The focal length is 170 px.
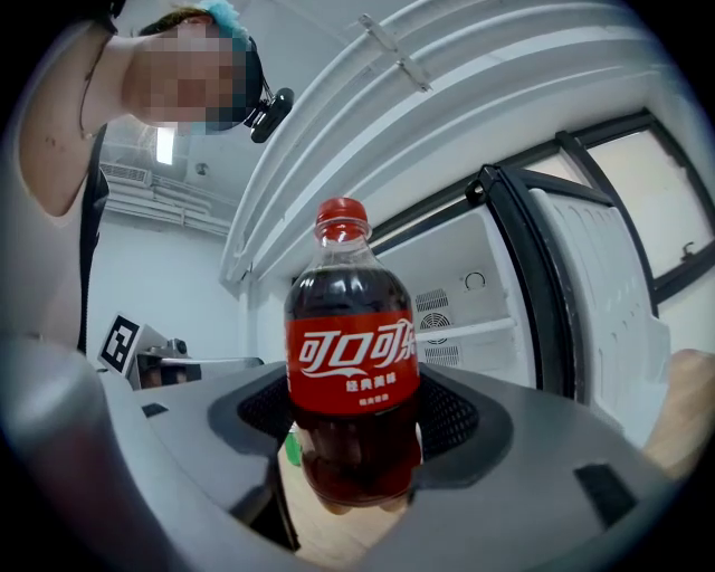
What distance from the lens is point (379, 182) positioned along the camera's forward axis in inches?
33.20

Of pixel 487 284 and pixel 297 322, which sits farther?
pixel 487 284

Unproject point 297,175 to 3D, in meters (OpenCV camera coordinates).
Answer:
(-0.366, -0.637, 0.880)

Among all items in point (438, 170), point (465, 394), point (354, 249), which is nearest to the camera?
point (465, 394)

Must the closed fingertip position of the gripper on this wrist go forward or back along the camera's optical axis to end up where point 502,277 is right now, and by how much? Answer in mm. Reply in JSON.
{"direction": "forward", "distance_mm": 77}

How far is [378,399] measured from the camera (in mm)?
68

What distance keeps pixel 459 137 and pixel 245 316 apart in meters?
2.650

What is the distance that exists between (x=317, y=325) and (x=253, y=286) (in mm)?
2561

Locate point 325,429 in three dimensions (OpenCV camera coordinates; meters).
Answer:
(-0.016, 0.072, 0.066)

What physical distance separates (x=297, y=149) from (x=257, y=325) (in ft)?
6.976

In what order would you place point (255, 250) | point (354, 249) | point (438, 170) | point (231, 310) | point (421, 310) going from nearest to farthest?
point (354, 249) < point (421, 310) < point (438, 170) < point (255, 250) < point (231, 310)

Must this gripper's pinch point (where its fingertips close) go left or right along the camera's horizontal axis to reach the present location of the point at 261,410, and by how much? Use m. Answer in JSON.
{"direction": "left", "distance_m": 0.040}

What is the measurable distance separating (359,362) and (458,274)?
402 millimetres

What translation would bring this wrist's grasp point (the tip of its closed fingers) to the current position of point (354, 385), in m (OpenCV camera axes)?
(0.005, -0.007, -0.039)

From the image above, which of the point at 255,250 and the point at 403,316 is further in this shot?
the point at 255,250

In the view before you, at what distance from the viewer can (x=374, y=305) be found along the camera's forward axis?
7.8 cm

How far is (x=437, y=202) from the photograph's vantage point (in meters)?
0.908

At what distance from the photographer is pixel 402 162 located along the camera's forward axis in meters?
0.753

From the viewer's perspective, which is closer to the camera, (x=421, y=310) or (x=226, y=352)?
(x=421, y=310)

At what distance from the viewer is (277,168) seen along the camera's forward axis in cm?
80.4

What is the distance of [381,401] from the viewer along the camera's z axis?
6.9 centimetres

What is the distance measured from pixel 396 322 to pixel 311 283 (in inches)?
1.86

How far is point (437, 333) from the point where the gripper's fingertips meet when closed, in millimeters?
226

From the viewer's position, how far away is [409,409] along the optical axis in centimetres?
7.6

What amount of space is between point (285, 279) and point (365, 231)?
2018 mm

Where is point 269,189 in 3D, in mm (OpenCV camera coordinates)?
(-636, -664, 1034)

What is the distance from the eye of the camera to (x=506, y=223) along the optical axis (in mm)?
142
